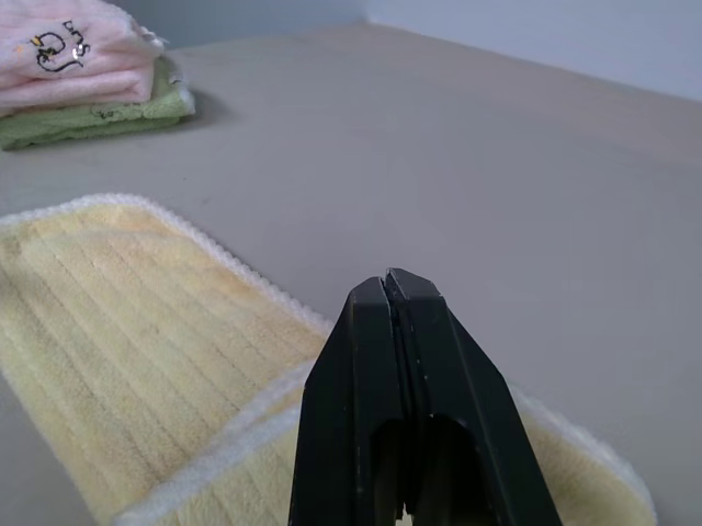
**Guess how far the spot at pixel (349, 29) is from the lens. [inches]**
~31.3 inches

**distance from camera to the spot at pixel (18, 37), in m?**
~0.365 meters

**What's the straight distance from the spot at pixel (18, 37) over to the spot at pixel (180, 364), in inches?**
~14.2 inches

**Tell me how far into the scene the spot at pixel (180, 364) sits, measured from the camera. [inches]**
~7.5 inches

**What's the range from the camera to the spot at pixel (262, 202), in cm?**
~30.3 centimeters

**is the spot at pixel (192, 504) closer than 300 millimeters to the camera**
yes

